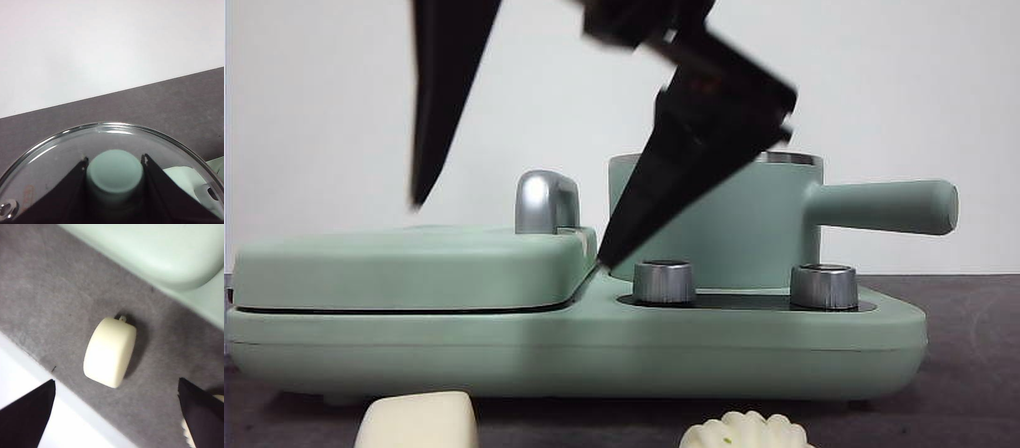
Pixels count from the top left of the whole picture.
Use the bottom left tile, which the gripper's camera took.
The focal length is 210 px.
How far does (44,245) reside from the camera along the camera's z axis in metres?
0.242

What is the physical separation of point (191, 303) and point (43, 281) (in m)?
0.173

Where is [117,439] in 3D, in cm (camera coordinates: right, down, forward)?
(0.6, 11.1, 22.7)

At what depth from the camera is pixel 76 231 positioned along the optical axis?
0.466 ft

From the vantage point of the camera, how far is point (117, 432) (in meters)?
0.226

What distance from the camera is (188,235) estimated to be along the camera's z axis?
10.9 centimetres

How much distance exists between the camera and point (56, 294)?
24.1 centimetres

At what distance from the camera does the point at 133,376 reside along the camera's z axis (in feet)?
0.712

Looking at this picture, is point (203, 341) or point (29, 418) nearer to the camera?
point (29, 418)

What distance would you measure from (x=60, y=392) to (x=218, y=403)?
0.194 m

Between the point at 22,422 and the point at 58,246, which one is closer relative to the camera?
the point at 22,422

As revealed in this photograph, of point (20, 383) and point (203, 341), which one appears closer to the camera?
point (203, 341)

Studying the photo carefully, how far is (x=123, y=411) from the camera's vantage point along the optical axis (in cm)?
22.3

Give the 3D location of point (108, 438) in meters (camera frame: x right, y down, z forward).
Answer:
(-0.003, 0.111, 0.230)

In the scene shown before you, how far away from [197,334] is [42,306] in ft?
0.567

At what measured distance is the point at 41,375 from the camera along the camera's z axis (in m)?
0.255
